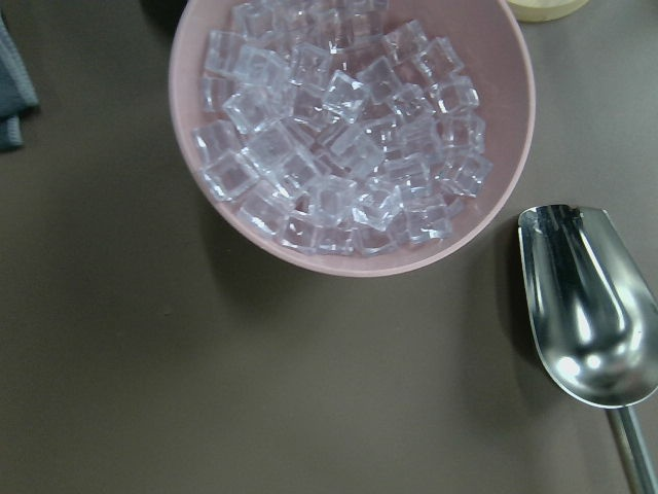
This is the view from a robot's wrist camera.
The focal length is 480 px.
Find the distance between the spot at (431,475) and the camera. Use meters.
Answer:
0.353 m
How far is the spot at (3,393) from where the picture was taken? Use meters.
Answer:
0.320 m
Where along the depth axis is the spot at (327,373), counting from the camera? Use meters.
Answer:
0.346 m
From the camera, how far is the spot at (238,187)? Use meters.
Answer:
0.256 m
